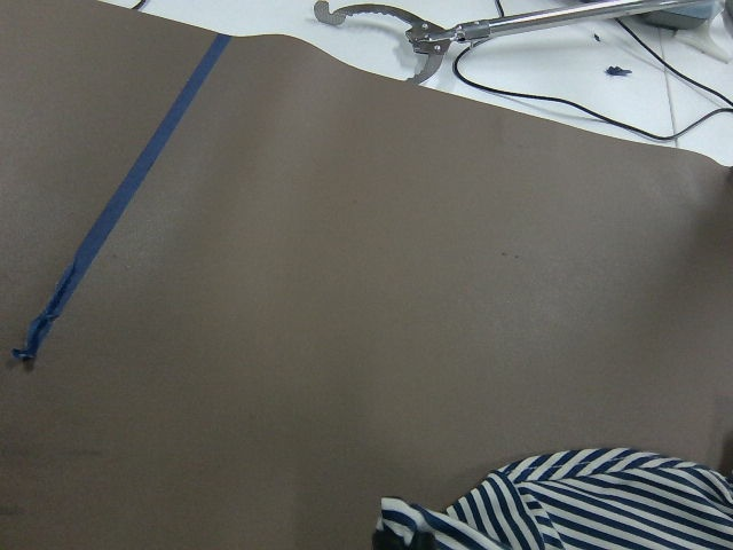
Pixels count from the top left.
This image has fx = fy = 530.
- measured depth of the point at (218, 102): 0.335 m
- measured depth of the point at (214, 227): 0.286 m
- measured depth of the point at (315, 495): 0.224 m
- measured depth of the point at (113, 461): 0.219 m
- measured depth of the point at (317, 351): 0.258 m
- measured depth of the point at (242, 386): 0.243 m
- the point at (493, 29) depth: 0.548 m
